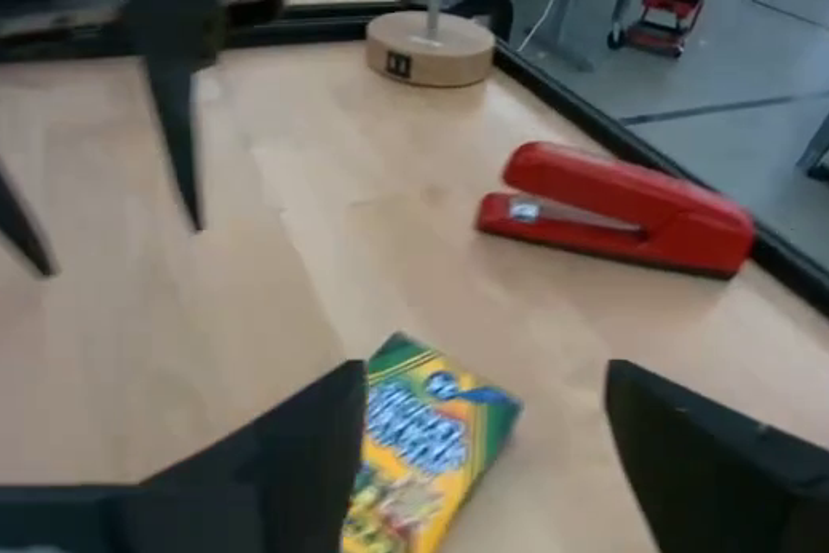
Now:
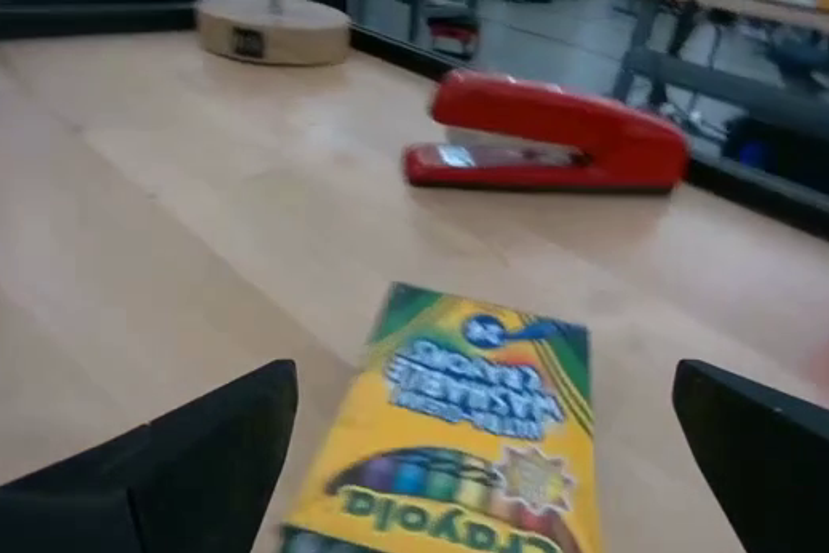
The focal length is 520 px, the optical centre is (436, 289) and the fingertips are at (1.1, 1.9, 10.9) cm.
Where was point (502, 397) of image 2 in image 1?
[427, 438]
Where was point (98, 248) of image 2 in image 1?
[232, 251]
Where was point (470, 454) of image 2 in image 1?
[383, 471]
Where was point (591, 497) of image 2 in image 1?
[443, 522]
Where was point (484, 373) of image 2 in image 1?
[425, 418]
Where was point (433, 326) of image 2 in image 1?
[408, 373]
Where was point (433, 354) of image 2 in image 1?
[399, 394]
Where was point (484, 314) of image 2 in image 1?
[449, 372]
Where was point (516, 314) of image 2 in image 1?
[474, 377]
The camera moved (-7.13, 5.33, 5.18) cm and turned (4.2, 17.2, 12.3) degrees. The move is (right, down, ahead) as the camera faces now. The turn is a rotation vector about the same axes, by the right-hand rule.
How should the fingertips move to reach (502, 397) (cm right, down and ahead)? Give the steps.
Match in image 1: (427, 438)
Lens distortion: small
Without the rotation = (427, 438) rotated by (-4.2, -17.2, -12.3) degrees = (304, 503)
Disparity in x = 304 - 502 = -198 px
Pixels from centre = 304 - 436 = -132 px
Depth = (focal length * move right - pixels from centre * move ahead) / disparity = (520 * (-7.13) - (-132) * 5.18) / (-198) = (-3707.6 - (-683.76)) / (-198) = -3023.84 / (-198) = 15.3 cm
Right of the camera = (x - centre x) * depth / focal length = (502 - 436) * 15.3 / 520 = 1.9 cm
Down from the camera = (y - centre y) * depth / focal length = (397 - 289) * 15.3 / 520 = 3.2 cm
From the fingertips = (right, down, depth) - fingertips = (1.9, 3.2, 15.3) - (1.1, 1.9, 10.9) = (0.8, 1.3, 4.4) cm
Would closing now pinch that exact spot? no
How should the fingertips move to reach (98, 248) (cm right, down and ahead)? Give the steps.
Match in image 1: (232, 251)
Lens distortion: small
Without the rotation = (232, 251) rotated by (-4.2, -17.2, -12.3) degrees = (22, 357)
Disparity in y = 357 - 248 = 109 px
Pixels from centre = 357 - 289 = 68 px
Depth = (focal length * move down - pixels from centre * move ahead) / disparity = (520 * 5.33 - 68 * 5.18) / 109 = (2771.6 - 352.24) / 109 = 2419.36 / 109 = 22.2 cm
Right of the camera ≈ -14.6 cm
Down from the camera ≈ -1.8 cm
From the fingertips = (right, down, depth) - fingertips = (-14.6, -1.8, 22.2) - (1.1, 1.9, 10.9) = (-15.7, -3.7, 11.3) cm
Would closing now pinch that exact spot? no
